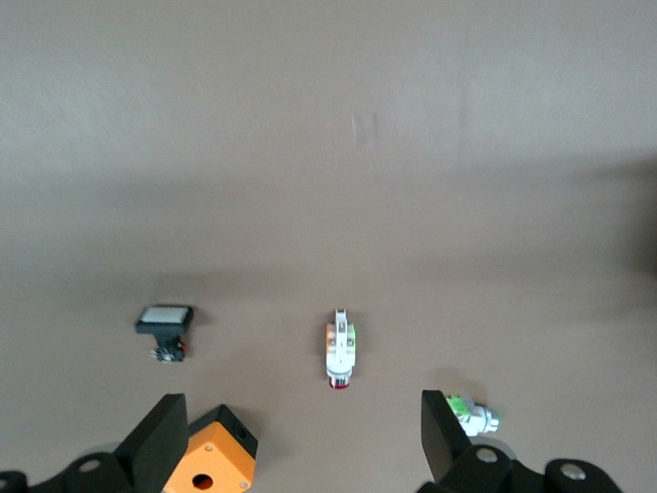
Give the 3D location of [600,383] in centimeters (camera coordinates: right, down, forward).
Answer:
(32.9, 16.3, 48.3)

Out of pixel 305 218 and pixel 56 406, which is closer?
pixel 305 218

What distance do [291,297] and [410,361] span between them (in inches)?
6.24

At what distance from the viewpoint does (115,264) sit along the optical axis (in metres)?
0.412

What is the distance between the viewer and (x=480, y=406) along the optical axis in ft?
1.586

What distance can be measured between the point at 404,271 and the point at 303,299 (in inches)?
4.49

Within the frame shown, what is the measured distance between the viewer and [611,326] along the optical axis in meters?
0.461

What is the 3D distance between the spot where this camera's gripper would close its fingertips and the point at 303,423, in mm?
348

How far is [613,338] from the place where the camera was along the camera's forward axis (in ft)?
1.528

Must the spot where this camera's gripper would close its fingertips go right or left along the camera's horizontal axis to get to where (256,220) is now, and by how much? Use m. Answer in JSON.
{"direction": "left", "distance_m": 0.067}

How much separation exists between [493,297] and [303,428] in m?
0.273

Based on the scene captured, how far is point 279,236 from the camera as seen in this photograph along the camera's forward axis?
16.25 inches

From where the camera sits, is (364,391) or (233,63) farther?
(364,391)

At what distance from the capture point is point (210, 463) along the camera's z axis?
0.409 meters

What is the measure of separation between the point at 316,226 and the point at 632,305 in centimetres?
37.6

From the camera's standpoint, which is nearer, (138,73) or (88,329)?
(138,73)

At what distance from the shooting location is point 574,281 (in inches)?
17.45

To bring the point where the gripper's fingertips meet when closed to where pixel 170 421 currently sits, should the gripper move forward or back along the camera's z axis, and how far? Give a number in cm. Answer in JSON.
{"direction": "back", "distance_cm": 2.9}

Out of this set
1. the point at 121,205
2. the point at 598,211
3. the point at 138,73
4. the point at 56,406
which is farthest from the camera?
the point at 56,406

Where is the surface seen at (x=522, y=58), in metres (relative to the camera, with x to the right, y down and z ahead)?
(0.181, -0.184, 0.375)

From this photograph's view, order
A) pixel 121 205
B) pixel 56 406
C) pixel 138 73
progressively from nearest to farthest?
pixel 138 73, pixel 121 205, pixel 56 406

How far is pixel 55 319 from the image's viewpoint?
42.6 centimetres

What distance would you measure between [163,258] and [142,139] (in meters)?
0.120

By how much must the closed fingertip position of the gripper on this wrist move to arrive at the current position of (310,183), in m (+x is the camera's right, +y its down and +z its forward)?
(-0.011, -0.130, 0.235)

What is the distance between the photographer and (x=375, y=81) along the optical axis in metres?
0.375

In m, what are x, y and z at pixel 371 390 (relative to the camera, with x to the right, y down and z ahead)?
(0.047, 0.165, 0.470)

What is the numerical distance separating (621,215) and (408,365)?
28.4 cm
